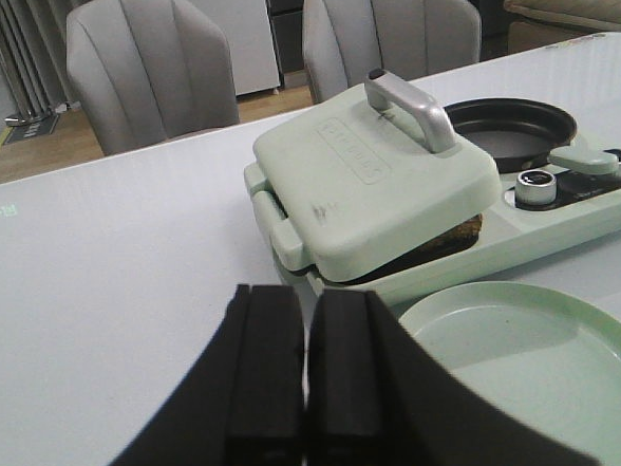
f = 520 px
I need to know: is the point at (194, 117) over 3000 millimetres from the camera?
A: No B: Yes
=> A: No
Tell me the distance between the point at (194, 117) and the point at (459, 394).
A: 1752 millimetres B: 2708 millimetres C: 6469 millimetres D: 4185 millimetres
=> A: 1752 millimetres
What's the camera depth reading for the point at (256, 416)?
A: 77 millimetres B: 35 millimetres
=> A: 77 millimetres
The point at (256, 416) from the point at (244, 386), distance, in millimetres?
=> 7 millimetres
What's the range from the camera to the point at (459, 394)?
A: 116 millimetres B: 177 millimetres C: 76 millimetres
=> C: 76 millimetres
